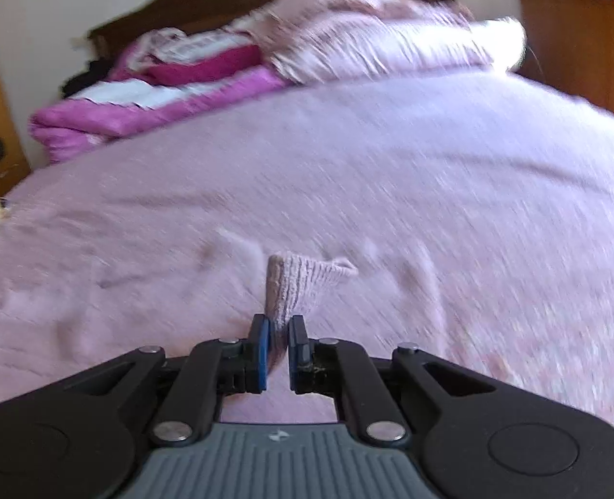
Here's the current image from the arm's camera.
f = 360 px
<question>Quick sanity check: the surface at (533,275) more than 40 centimetres out from the camera? Yes or no?</question>
<answer>No.</answer>
<question>Nearer to camera: the surface at (60,318), or the surface at (7,158)?</question>
<answer>The surface at (60,318).</answer>
<question>Out of the sweater at (136,314) and the surface at (305,121), which is closer in?</question>
<answer>The sweater at (136,314).</answer>
